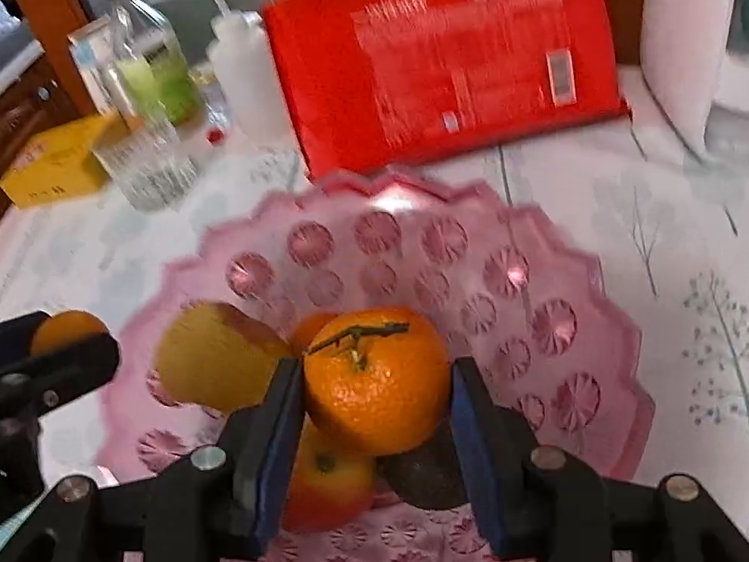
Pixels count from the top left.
(1) What gripper opening do I need for the stemmed mandarin?
A. 3.6 cm B. 2.2 cm
Solution: A.
(2) Is it the apple or the stemmed mandarin that's closer to the camera?
A. the apple B. the stemmed mandarin
Solution: B.
